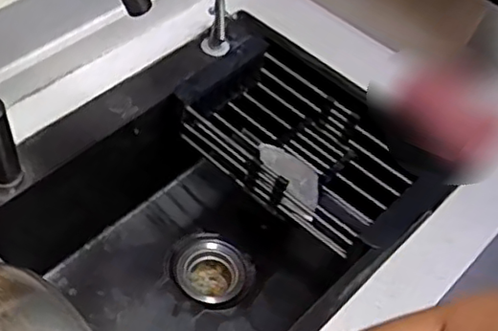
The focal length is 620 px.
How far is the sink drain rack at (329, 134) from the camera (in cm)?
90.6
